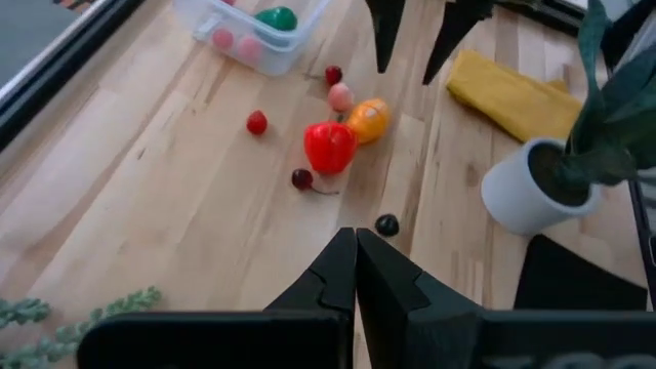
Estimate the offset from the camera to the dark cherry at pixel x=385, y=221 in centimetres, expressed along x forward, y left, z up.
(34.8, -5.8, -3.6)
Give the position of the small red berry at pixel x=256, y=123 in the camera frame (x forward, y left, z up), in centimetres.
(36.3, 8.0, 7.0)
